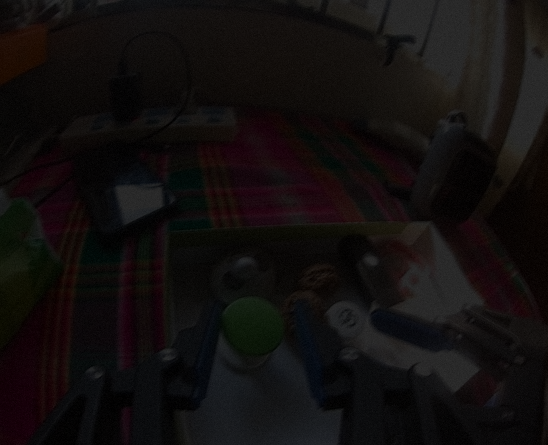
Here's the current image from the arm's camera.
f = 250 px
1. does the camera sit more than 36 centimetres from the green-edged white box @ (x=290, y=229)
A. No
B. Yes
A
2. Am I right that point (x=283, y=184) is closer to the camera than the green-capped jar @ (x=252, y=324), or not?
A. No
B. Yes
A
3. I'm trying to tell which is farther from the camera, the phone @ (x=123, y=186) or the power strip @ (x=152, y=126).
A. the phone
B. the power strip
B
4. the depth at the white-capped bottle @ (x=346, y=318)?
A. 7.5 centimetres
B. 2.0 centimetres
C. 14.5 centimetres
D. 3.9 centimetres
C
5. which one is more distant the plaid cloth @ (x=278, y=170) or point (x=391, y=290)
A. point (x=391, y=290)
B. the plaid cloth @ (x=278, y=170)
B
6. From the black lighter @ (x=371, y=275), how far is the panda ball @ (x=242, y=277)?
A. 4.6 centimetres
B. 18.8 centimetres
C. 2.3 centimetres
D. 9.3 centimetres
D
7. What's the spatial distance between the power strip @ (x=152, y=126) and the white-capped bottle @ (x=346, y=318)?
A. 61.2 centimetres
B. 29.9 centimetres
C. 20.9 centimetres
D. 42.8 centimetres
B
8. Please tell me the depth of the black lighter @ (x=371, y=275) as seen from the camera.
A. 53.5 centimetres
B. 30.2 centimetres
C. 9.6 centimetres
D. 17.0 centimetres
D
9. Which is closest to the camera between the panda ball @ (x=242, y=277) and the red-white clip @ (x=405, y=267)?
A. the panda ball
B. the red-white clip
A
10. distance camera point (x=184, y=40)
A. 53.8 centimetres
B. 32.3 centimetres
B
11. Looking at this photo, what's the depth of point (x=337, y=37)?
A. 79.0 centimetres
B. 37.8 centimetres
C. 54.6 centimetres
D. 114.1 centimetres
B
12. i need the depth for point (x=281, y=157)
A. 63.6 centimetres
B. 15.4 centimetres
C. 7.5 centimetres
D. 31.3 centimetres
D
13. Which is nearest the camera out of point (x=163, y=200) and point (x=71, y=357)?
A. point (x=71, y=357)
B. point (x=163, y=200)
A
